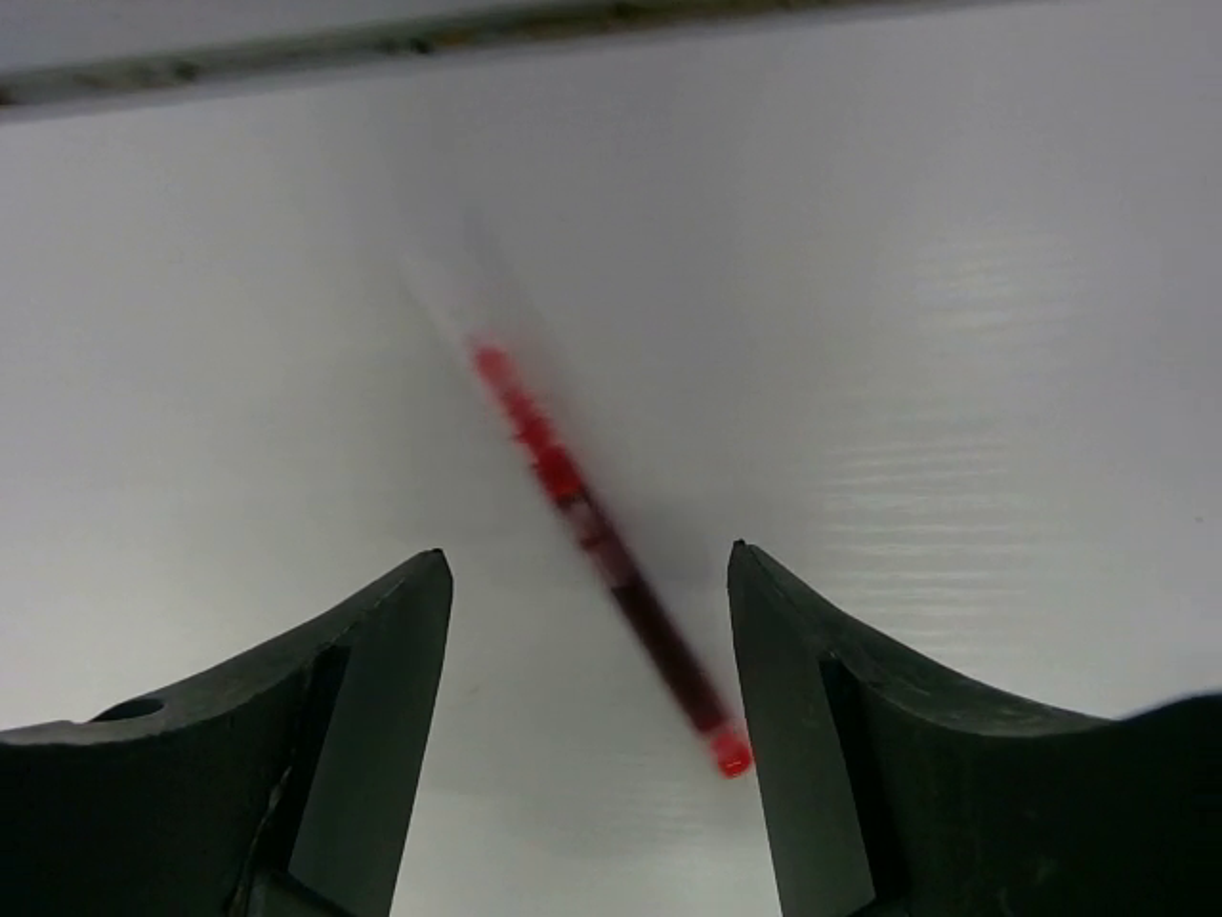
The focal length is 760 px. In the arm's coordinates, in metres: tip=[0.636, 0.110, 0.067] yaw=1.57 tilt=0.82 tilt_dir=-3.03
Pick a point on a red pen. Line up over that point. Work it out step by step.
Red pen: pixel (602, 554)
Where the gripper would land: (607, 538)
Error right in the picture ≈ -0.001 m
Error up in the picture ≈ -0.004 m
Picture right, in the arm's axes = (cos(yaw), sin(yaw)) = (cos(1.57), sin(1.57)) = (0.001, 1.000)
Picture up, in the arm's axes = (-sin(yaw), cos(yaw)) = (-1.000, 0.001)
Move = error right · picture right + error up · picture up = -0.001 · (0.001, 1.000) + (-0.004) · (-1.000, 0.001) = (0.004, -0.001) m
New position = tip + move = (0.636, 0.110) + (0.004, -0.001) = (0.640, 0.109) m
Length of the move = √(0.004² + (-0.001)²) = 0.004 m
Lined up before moving (within 0.02 m)? 0.004 < 0.02, so yes
